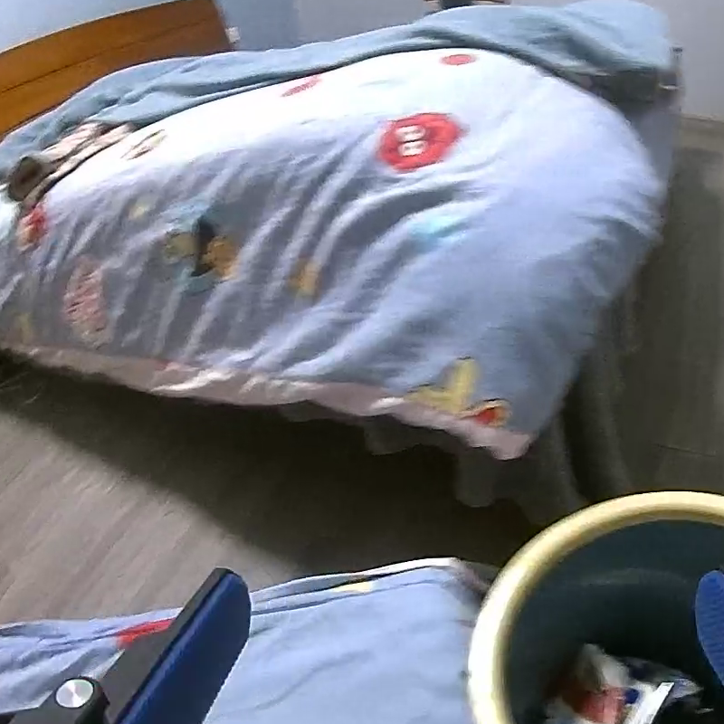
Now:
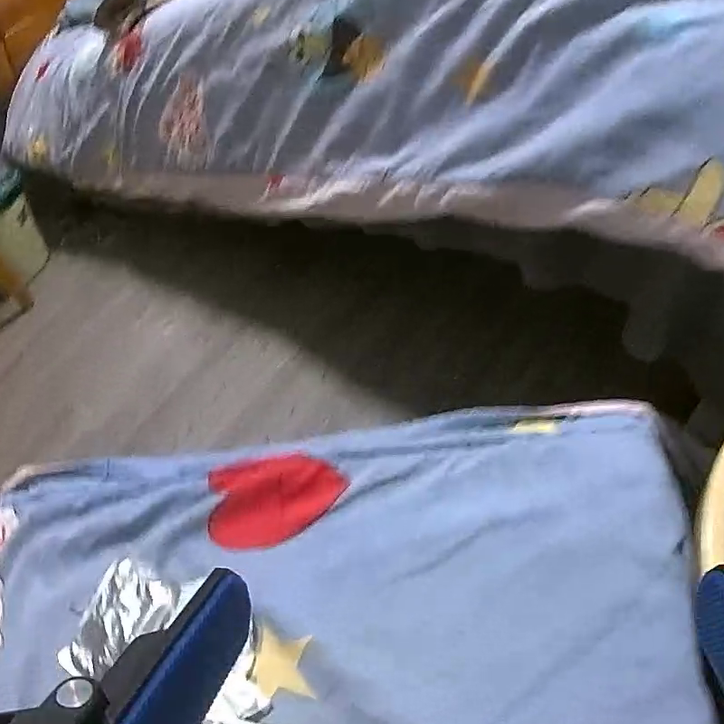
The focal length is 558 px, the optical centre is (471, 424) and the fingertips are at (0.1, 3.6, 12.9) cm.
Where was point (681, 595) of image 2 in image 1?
[464, 711]
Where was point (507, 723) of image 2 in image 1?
out of view
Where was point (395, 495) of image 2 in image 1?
[252, 647]
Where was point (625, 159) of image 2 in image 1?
[405, 361]
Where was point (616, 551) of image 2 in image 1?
[414, 681]
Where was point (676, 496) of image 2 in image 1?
[464, 633]
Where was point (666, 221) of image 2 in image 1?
[436, 412]
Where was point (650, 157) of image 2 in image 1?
[421, 358]
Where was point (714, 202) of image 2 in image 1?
[469, 393]
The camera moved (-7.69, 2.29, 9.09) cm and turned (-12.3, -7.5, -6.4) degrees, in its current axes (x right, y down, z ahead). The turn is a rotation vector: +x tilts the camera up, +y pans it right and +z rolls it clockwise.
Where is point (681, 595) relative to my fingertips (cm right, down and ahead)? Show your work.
In image 1: (464, 711)
Lens distortion: too large to triangulate
Estimated depth: about 25.0 cm
Right of the camera: about 10.3 cm
Down from the camera: about 8.3 cm
From the fingertips = (right, down, depth) - fingertips = (10.3, 8.3, 25.0) - (0.1, 3.6, 12.9) = (10.2, 4.7, 12.1) cm
Between the fingers? no
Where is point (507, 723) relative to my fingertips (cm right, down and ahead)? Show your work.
In image 1: out of view, so can't triangulate
Estimated depth: about 22.8 cm
Right of the camera: about 1.6 cm
Down from the camera: about 13.6 cm
From the fingertips = (right, down, depth) - fingertips = (1.6, 13.6, 22.8) - (0.1, 3.6, 12.9) = (1.5, 10.0, 9.9) cm
Between the fingers? no
